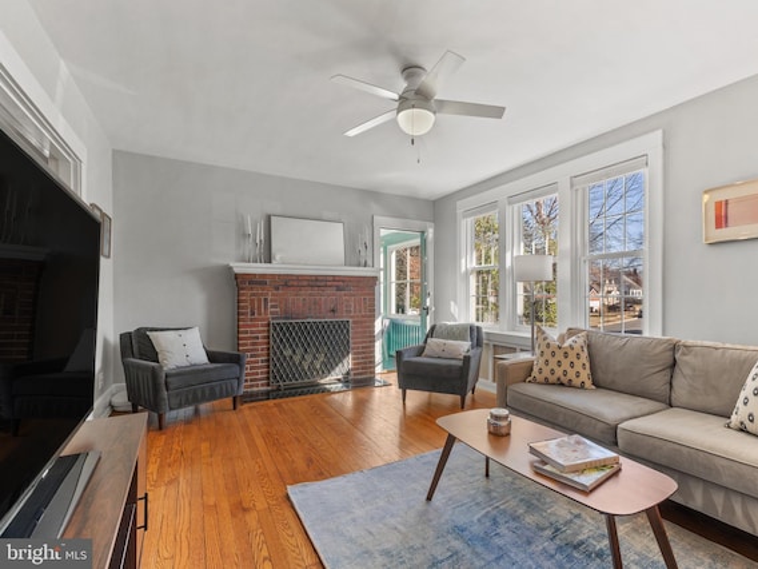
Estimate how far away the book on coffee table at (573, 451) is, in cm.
163.4
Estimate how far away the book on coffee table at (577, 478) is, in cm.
150.7
